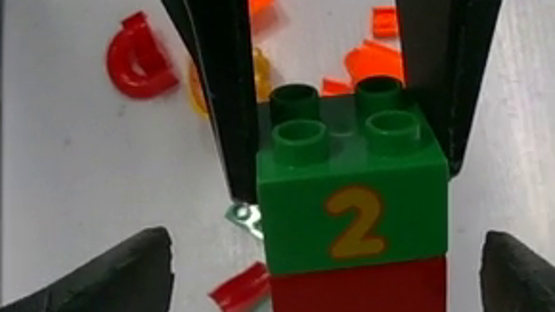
Operator: In the real world, how wide is the green lego at (355,169)? (Unit: centimetres)
Robot: about 3.1 centimeters
Operator: What's the camera's distance to the green lego at (355,169)? (Unit: centimetres)
Robot: about 12.2 centimeters
